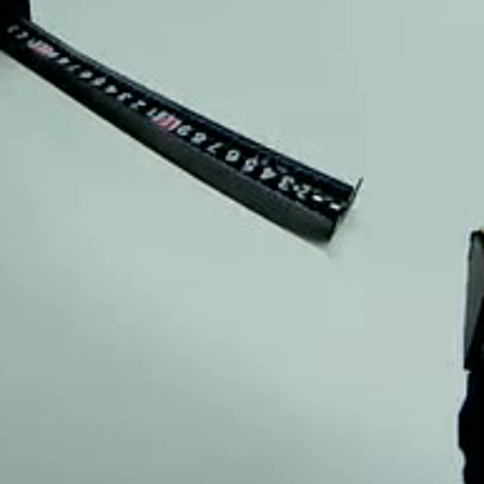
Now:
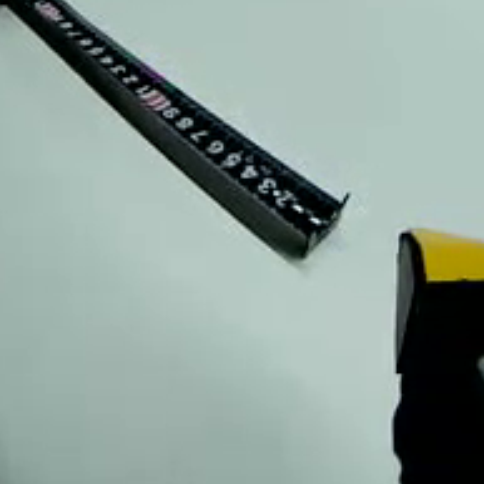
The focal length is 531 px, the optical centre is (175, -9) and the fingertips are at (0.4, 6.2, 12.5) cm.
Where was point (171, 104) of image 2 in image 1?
[182, 122]
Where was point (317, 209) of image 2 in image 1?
[335, 196]
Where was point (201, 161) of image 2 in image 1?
[221, 170]
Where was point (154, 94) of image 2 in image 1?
[163, 115]
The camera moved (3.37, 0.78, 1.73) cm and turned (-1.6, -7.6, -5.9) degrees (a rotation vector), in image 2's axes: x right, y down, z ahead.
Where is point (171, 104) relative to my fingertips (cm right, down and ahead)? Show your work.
Match in image 1: (182, 122)
Lens distortion: small
Corrected for the turn = (182, 122) rotated by (1.6, 7.6, 5.9) degrees = (240, 111)
Shift in x = 240 − 171 = 69 px
Pixels from centre = 240 − 175 = 65 px
Depth = (focal length × move right − pixels from centre × move ahead) / shift = (531 × 3.37 − 65 × 1.73) / 69 = (1789.47 − 112.45) / 69 = 1677.02 / 69 = 24.3 cm
Right of the camera = (x − centre x) × depth / focal length = (171 − 175) × 24.3 / 531 = -0.2 cm
Down from the camera = (y − centre y) × depth / focal length = (104 − (-9)) × 24.3 / 531 = 5.2 cm
From the fingertips = (right, down, depth) − fingertips = (-0.2, 5.2, 24.3) − (0.4, 6.2, 12.5) = (-0.6, -1.0, 11.8) cm
Between the fingers? no
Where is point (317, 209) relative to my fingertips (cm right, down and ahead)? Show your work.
Match in image 1: (335, 196)
Lens distortion: noticeable, but triangulation still works here
Corrected for the turn = (335, 196) rotated by (1.6, 7.6, 5.9) degrees = (391, 208)
Shift in x = 391 − 317 = 74 px
Pixels from centre = 391 − 175 = 216 px
Depth = (focal length × move right − pixels from centre × move ahead) / shift = (531 × 3.37 − 216 × 1.73) / 74 = (1789.47 − 373.68) / 74 = 1415.79 / 74 = 19.1 cm
Right of the camera ≈ 5.6 cm
Down from the camera ≈ 8.6 cm
From the fingertips = (right, down, depth) − fingertips = (5.6, 8.6, 19.1) − (0.4, 6.2, 12.5) = (5.2, 2.4, 6.6) cm
Between the fingers? no
